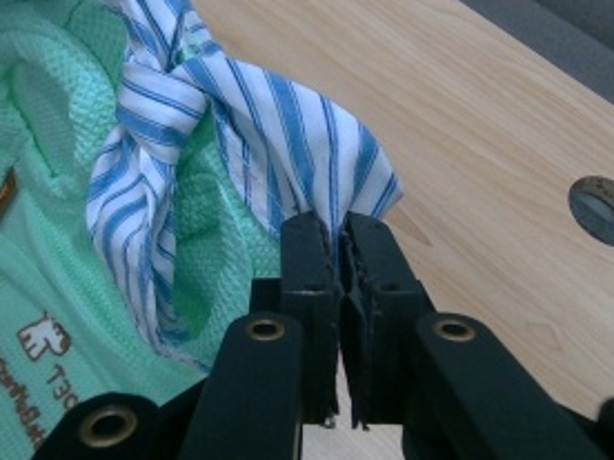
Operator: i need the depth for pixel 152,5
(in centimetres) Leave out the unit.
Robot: 10.0
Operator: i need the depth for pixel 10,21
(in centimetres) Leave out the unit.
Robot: 13.4
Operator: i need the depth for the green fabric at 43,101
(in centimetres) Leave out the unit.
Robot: 14.5
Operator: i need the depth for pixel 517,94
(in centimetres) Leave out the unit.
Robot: 32.9
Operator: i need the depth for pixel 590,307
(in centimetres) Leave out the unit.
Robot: 26.1
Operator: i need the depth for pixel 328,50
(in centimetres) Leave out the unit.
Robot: 32.5
